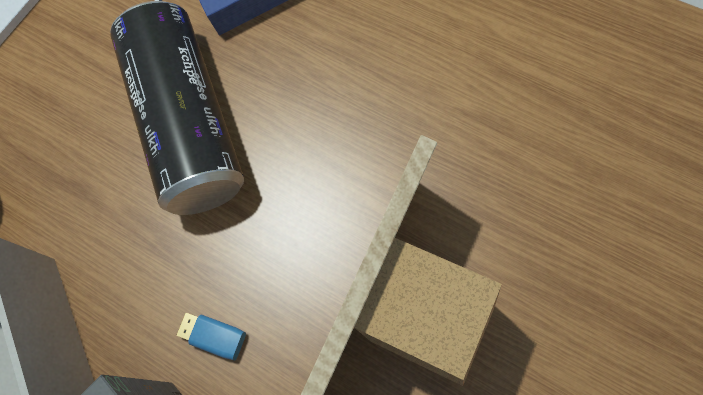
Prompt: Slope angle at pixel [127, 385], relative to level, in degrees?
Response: 90 degrees

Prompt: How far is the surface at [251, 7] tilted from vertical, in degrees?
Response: 0 degrees

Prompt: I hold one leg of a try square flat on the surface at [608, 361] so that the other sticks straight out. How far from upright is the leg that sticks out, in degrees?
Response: 0 degrees

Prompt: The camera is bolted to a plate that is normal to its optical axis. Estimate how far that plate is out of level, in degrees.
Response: 18 degrees

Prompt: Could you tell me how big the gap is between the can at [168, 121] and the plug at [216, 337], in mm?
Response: 59 mm

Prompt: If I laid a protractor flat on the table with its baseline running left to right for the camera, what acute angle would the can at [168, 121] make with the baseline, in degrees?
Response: 69 degrees

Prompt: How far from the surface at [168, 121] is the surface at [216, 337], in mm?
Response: 130 mm

